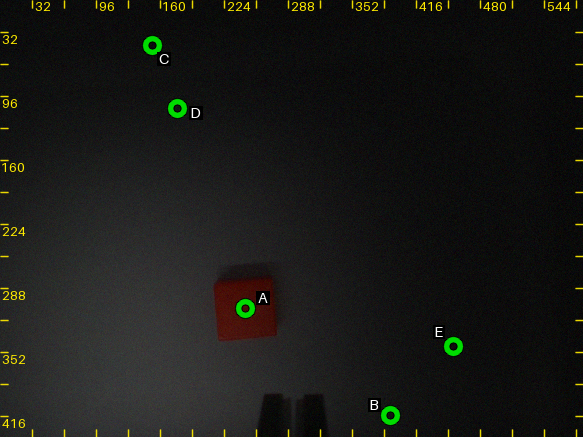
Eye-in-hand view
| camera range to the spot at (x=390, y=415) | 44.5 centimeters. |
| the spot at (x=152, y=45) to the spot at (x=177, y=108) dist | 5.0 centimeters. |
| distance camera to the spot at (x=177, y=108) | 42.7 centimeters. |
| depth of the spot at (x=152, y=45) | 42.2 centimeters. |
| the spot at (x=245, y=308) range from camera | 41.7 centimeters. |
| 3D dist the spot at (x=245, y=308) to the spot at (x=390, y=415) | 14.6 centimeters. |
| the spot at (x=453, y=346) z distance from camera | 44.5 centimeters. |
